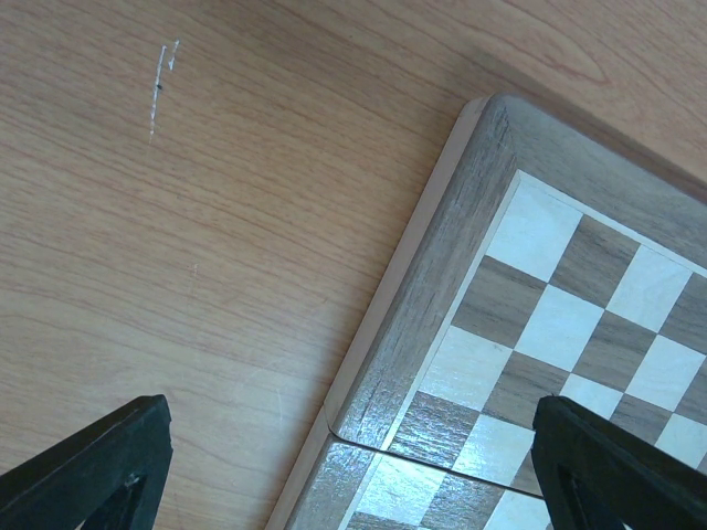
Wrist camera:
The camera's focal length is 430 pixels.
Input: Not the pixel distance, the real one: how far is the spot at (126, 287) from the spot at (537, 171)? Answer in a sentence.
Output: The Euclidean distance from the spot at (126, 287) to the spot at (537, 171) measures 0.162 m.
Input: What's the depth to the spot at (537, 171)? Answer in a sentence.
Output: The z-distance from the camera to the spot at (537, 171) is 0.158 m.
Input: Is the spot at (212, 505) nearer to the camera than the spot at (318, 23), or the other way round? Answer in a sentence.
Output: Between the spot at (212, 505) and the spot at (318, 23), the nearer to the camera turns out to be the spot at (318, 23).
Input: how far the spot at (318, 23) from the spot at (212, 505)
Answer in a sentence.
Output: The straight-line distance between the spot at (318, 23) and the spot at (212, 505) is 0.208 m.
Input: Checking: how far is the spot at (472, 135) from my camera right now? Answer in a sentence.
Output: The spot at (472, 135) appears at a camera distance of 0.154 m.
